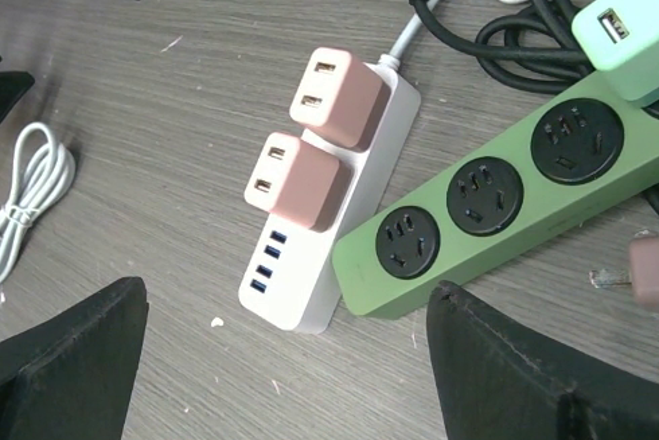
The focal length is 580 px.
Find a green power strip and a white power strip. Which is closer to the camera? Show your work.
Green power strip: pixel (538, 178), depth ≈ 24.8 cm
White power strip: pixel (297, 272), depth ≈ 32.8 cm
Depths: 24.8 < 32.8
Answer: green power strip
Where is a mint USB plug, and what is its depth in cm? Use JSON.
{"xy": [656, 18], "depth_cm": 17.9}
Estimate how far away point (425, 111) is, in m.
0.338
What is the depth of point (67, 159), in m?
0.512
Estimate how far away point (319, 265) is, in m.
0.321
